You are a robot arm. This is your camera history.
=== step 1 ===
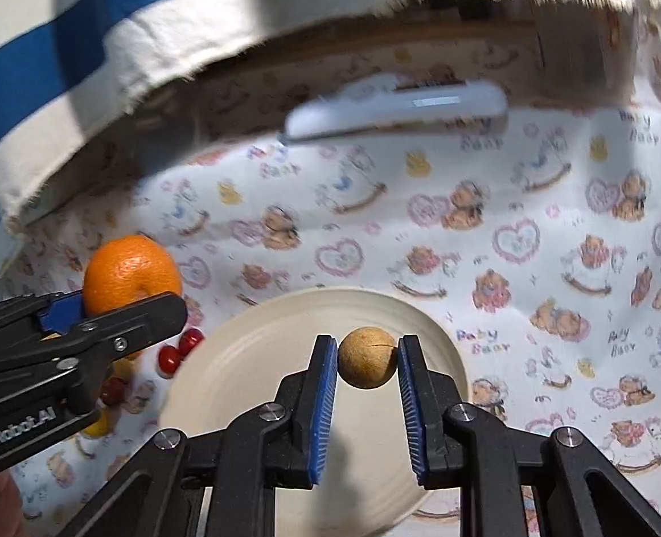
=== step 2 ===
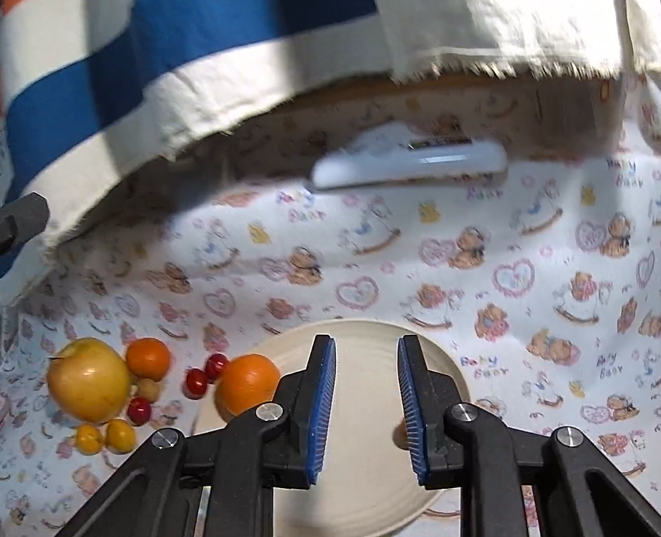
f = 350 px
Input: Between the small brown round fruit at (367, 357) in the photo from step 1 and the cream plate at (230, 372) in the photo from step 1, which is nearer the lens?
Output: the small brown round fruit
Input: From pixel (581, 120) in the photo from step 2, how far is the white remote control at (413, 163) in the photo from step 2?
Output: 14.5 centimetres
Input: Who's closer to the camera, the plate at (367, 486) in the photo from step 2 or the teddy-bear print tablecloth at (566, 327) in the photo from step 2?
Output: the plate
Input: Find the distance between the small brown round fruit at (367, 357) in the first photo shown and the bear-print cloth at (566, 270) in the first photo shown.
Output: 18.0 centimetres
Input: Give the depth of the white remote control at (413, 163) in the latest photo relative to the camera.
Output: 21.8 centimetres
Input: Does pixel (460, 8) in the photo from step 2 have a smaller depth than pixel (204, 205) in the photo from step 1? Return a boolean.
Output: true
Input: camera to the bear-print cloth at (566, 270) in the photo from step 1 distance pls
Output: 20.8 centimetres
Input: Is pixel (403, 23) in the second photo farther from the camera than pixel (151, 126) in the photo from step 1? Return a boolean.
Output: false
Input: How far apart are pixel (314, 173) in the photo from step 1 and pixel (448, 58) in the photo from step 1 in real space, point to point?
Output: 17.7 centimetres
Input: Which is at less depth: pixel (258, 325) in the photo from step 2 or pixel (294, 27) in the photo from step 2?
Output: pixel (294, 27) in the photo from step 2
